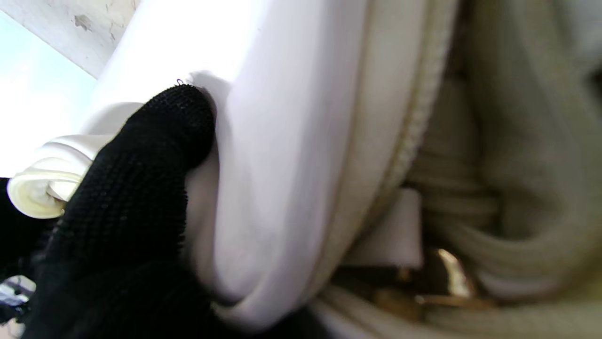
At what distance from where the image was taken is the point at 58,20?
0.38 meters

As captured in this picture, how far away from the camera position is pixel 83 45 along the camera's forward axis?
1.407 ft

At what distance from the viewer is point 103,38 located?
34.2 cm

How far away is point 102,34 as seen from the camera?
329 millimetres
